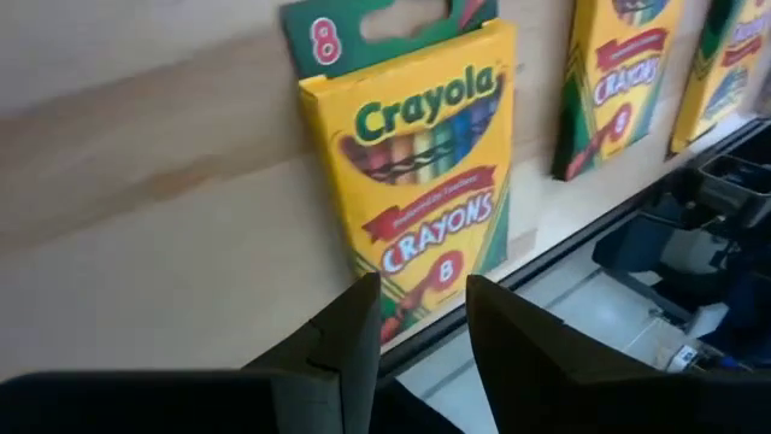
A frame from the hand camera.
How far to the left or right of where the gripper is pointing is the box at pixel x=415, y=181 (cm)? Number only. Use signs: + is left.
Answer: +0.2
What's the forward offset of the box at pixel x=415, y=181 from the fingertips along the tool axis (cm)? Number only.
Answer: 2.2
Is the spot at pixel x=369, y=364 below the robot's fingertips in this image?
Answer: yes
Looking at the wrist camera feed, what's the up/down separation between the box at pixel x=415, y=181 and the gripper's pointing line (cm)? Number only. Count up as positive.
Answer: +2.5
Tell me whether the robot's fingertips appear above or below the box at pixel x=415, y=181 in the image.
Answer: below
